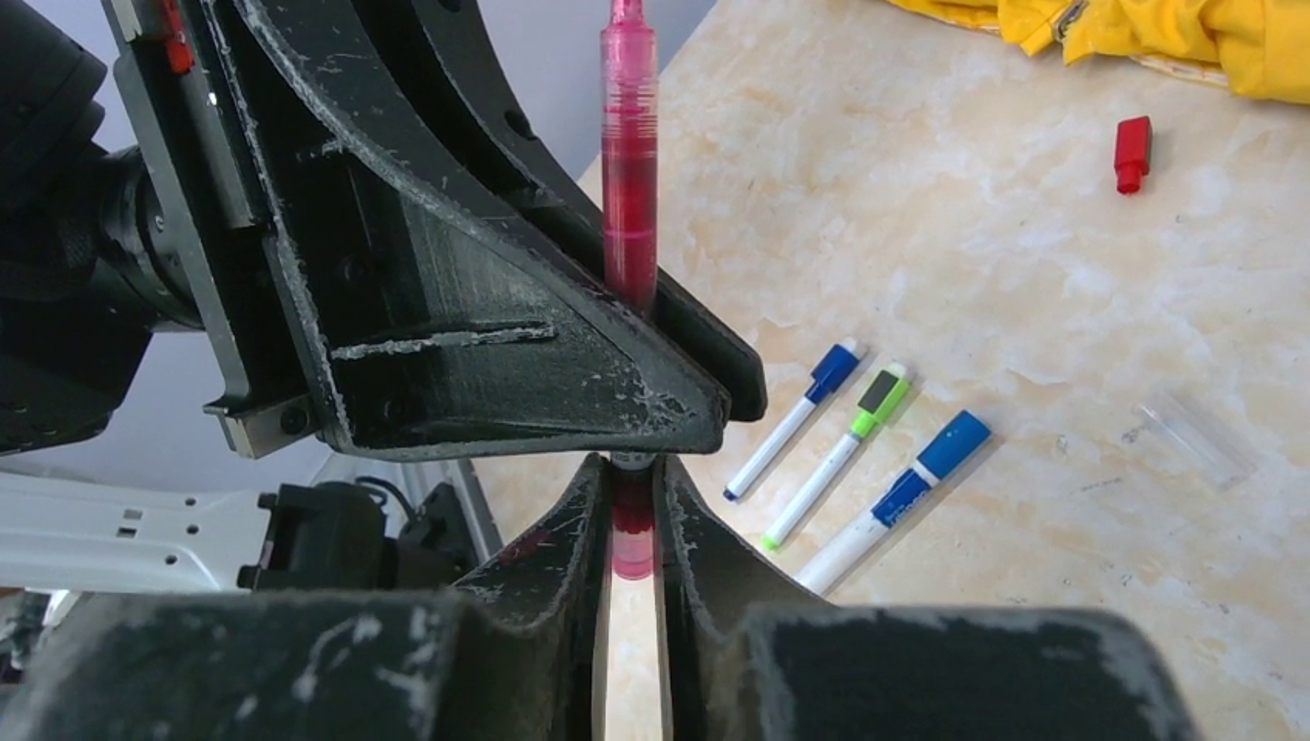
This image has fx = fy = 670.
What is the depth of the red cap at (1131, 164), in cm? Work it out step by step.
True size: about 3.6 cm
Edges: (1129, 194), (1135, 117)
Size in pixels = sqrt((1135 - 1129)^2 + (194 - 117)^2) = 77 px
Depth = focal length * true size / size in pixels = 670 * 3.6 / 77 = 31.3 cm
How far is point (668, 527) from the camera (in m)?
0.105
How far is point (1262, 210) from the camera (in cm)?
26.5
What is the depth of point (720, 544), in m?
0.093
